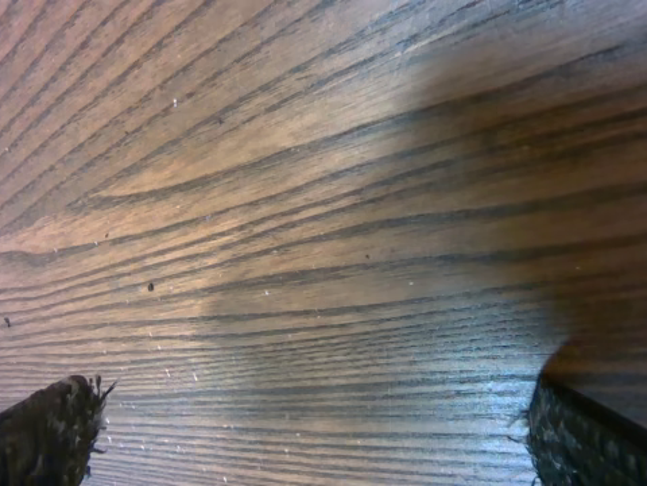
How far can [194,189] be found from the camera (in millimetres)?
121

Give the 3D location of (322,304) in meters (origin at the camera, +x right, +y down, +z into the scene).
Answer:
(0.000, 0.016, 0.115)

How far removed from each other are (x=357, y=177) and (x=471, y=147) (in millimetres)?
25

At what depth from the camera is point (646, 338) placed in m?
0.084

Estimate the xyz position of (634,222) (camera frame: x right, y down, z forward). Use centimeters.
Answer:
(5.7, -0.4, 7.9)

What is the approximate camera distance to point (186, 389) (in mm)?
152

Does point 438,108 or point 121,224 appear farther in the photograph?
point 121,224

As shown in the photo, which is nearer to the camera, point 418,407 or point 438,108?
point 438,108

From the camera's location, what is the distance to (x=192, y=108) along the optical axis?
11.3cm

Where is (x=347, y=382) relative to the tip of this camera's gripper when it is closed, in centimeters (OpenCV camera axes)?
(0.7, 0.4, 2.5)

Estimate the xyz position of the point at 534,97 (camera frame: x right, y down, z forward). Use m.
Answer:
(0.039, -0.027, 0.080)

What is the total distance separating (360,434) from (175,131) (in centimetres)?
9.8

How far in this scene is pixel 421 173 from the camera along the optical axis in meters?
0.093

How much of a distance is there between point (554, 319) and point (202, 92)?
3.83 inches

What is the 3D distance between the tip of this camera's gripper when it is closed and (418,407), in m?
0.032

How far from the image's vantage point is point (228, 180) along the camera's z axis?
0.116 meters

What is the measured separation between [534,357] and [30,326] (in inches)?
7.61

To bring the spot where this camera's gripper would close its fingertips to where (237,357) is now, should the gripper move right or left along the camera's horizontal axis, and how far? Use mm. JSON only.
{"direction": "left", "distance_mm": 26}

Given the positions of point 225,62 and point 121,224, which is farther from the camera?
point 121,224

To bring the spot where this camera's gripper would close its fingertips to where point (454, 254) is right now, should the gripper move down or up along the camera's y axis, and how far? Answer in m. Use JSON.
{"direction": "up", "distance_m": 0.032}

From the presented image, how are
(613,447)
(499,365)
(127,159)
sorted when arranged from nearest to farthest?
(613,447) < (499,365) < (127,159)

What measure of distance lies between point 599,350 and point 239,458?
0.118 m

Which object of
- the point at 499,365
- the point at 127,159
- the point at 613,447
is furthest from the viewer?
the point at 127,159

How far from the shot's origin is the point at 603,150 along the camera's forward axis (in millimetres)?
78

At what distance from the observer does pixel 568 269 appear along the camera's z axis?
87 mm

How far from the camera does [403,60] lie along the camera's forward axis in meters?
0.087

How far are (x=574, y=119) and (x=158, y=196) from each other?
107mm
